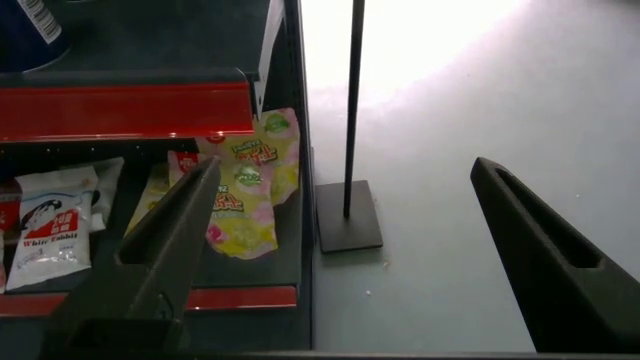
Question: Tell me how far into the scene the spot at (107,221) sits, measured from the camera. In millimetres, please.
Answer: 654 mm.

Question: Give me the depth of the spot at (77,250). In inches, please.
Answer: 23.7 in.

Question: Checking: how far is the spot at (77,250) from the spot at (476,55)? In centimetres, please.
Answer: 203.5 cm.

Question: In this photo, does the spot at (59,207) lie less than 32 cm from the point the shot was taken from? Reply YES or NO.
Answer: NO.

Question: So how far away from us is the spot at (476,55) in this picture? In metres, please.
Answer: 1.890 m.

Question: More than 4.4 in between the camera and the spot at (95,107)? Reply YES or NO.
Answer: YES.

